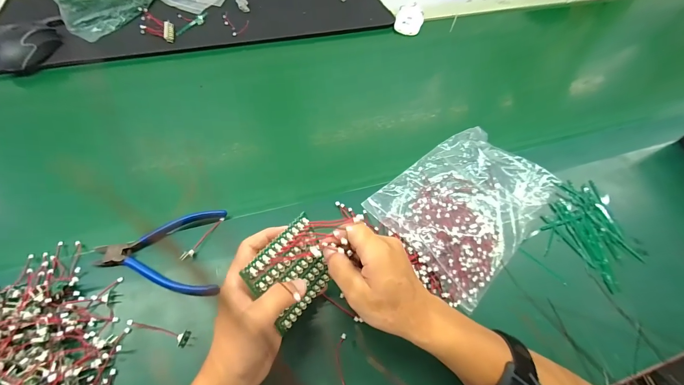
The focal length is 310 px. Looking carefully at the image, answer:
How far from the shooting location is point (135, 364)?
1.003 feet

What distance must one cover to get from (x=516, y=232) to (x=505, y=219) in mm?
22

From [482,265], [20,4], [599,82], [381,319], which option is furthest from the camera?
[599,82]

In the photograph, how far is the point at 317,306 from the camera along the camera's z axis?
344 mm

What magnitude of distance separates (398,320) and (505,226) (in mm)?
228

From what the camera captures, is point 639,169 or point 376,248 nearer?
point 376,248

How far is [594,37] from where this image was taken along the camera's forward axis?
96.7 cm

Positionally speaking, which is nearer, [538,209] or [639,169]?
[538,209]

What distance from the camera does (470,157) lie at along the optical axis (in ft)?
1.490

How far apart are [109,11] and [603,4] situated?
4.170ft

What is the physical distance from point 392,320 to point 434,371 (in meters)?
0.093

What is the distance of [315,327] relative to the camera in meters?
0.331

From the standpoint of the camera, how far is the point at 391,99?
73.2 cm

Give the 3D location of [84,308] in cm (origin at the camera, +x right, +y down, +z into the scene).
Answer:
(-26.9, 12.2, 32.2)

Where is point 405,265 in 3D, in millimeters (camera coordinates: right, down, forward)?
(55, 64, 271)

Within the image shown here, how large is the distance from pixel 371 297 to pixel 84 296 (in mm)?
308

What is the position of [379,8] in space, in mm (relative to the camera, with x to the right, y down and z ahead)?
(86, -424, 712)

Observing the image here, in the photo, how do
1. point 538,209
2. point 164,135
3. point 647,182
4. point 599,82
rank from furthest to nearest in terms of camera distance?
point 599,82 > point 164,135 > point 647,182 > point 538,209

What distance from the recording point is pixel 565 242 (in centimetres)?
40.2

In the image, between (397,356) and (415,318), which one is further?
(397,356)

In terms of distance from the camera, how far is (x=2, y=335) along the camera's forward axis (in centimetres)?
28.1

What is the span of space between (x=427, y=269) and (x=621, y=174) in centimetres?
36.9

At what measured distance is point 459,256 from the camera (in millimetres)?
367
